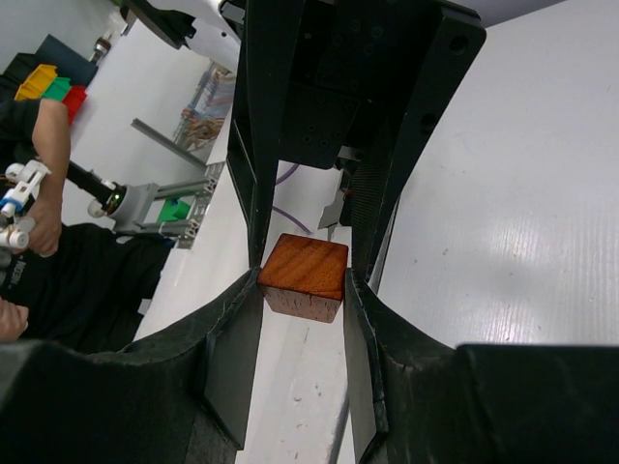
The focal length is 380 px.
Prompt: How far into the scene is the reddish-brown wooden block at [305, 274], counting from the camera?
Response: 135 mm.

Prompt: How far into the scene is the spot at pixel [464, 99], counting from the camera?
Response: 568 mm.

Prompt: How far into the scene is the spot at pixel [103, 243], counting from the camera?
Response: 1103 mm.

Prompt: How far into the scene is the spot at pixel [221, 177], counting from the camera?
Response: 951 mm.

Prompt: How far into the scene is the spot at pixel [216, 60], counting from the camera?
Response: 485 mm.

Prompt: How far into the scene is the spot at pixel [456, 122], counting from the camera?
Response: 561 mm.

